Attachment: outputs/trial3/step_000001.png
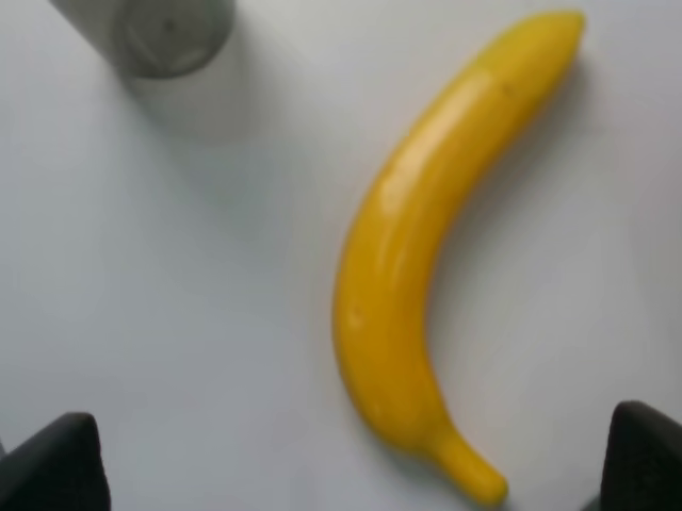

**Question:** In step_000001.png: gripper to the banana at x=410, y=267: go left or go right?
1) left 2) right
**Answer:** 2)

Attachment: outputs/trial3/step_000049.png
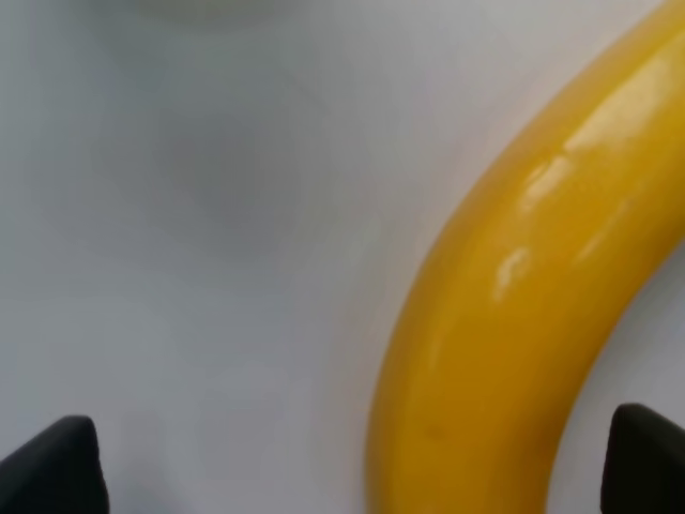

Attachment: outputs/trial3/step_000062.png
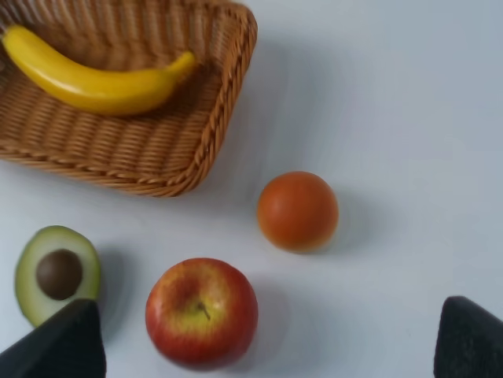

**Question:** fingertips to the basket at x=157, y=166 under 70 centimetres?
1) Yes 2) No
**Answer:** 1)

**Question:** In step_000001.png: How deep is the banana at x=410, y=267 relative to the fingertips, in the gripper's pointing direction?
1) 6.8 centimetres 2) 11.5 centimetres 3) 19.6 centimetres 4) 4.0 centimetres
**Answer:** 2)

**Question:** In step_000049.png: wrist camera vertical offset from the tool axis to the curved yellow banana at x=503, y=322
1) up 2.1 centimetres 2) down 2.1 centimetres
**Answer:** 1)

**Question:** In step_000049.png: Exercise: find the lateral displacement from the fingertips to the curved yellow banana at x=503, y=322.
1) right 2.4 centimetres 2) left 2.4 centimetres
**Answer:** 1)

